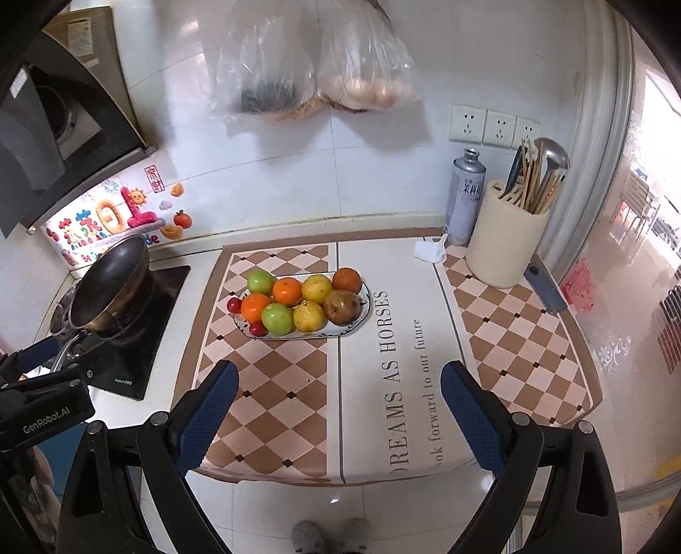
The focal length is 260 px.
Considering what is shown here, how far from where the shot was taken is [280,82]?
322 millimetres

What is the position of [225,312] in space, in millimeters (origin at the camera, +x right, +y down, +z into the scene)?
(-251, 51, 544)

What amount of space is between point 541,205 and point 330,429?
55.2 cm

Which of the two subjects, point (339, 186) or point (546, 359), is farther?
point (339, 186)

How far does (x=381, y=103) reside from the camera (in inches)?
13.86

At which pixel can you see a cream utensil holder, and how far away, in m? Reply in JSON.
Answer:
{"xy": [507, 252], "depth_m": 0.445}

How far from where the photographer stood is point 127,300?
17.08 inches

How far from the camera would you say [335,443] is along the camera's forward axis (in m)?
0.354

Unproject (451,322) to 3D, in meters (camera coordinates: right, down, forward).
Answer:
(0.218, 0.065, 0.476)

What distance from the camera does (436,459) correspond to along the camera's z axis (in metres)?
0.318

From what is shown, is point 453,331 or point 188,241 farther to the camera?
point 188,241

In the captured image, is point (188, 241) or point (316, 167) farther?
point (188, 241)

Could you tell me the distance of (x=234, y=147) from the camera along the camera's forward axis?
0.490 m

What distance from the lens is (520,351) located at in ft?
1.351

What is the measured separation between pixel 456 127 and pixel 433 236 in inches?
11.43

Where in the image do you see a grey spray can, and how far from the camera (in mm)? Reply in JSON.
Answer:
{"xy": [467, 200], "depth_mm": 518}

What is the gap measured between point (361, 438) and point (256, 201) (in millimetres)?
567

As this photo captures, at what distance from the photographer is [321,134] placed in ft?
1.598

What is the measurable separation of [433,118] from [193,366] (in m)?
0.723

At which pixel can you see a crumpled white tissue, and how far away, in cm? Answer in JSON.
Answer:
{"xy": [430, 252], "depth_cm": 59.3}
